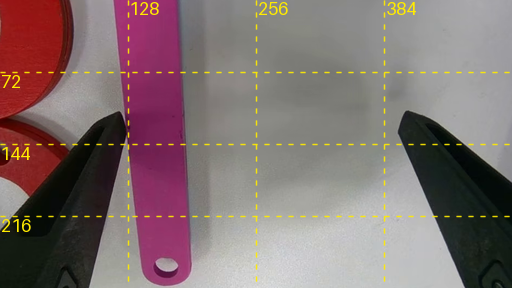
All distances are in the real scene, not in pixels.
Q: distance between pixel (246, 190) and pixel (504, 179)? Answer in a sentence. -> My estimate is 8.5 centimeters.
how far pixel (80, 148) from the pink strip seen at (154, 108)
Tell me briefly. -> About 3.1 centimeters apart.
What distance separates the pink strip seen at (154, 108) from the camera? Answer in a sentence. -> I'd estimate 12.0 centimeters.
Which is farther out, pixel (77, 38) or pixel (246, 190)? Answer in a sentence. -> Pixel (246, 190) is further.
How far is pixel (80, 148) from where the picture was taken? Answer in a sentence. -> It's 9.6 centimeters away.
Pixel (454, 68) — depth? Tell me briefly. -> Somewhere near 13.4 centimeters.
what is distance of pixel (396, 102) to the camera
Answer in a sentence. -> It's roughly 13.6 centimeters from the lens.
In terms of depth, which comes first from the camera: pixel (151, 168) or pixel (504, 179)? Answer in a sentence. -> Pixel (504, 179) is the nearer one.
